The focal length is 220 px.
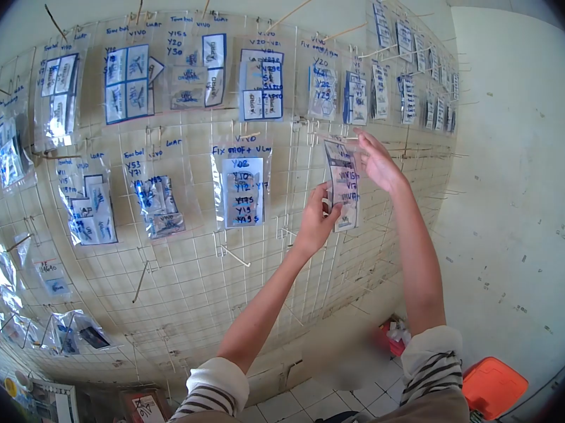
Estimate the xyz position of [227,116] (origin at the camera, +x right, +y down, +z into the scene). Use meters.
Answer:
(-0.105, -0.183, 0.380)

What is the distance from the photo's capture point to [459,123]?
0.948m

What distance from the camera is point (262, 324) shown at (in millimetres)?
299

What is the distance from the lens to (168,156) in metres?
0.345

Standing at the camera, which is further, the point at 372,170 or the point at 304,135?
the point at 304,135

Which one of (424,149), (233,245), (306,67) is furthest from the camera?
(424,149)

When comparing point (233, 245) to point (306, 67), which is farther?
point (233, 245)

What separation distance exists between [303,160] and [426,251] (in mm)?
348

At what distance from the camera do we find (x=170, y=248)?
1.367 ft

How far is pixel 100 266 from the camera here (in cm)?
34.1

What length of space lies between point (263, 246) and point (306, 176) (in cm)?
21.4

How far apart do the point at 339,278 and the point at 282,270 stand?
23.90 inches

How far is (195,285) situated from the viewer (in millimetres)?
521

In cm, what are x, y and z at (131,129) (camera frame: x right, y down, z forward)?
(-27.3, -14.7, 30.2)

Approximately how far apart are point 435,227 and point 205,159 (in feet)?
5.187

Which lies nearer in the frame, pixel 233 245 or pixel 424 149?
pixel 233 245

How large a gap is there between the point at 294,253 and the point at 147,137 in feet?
1.058

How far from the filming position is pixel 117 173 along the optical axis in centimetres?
30.1

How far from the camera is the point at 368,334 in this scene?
4.444 ft

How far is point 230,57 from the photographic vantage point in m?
0.306

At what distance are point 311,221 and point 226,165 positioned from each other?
0.195 m

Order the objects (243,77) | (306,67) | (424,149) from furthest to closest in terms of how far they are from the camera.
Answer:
(424,149)
(306,67)
(243,77)

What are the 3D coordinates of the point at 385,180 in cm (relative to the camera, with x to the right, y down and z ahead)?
(19.2, -5.6, 36.8)
